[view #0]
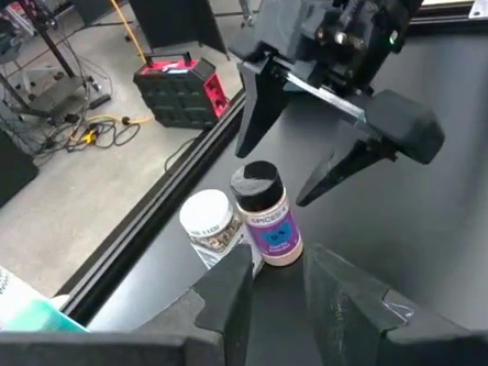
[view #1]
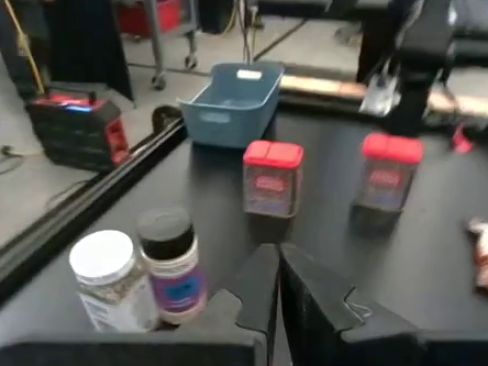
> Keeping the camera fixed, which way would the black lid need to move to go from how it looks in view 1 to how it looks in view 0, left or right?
right
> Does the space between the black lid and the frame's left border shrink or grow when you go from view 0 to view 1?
shrink
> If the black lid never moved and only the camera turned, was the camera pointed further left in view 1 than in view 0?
no
